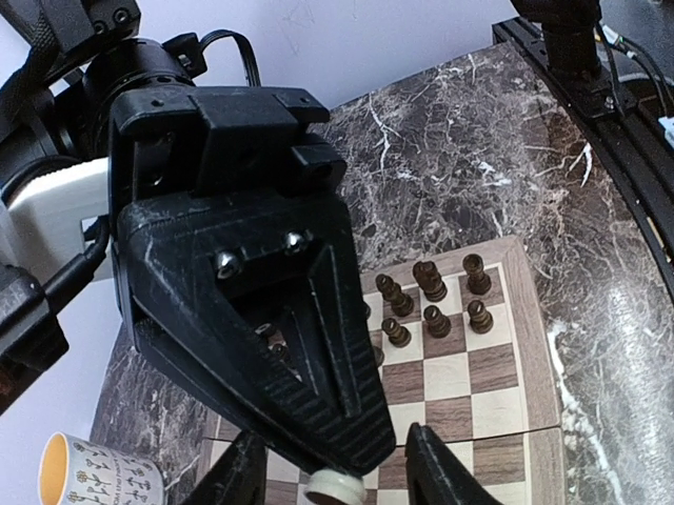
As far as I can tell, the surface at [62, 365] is 18 in from the camera.
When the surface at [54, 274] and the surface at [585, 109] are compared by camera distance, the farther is the surface at [585, 109].
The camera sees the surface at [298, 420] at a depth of 3 in.
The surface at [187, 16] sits 20 in from the camera.
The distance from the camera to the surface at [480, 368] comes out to 8 in.
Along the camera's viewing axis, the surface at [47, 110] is 5 in out.
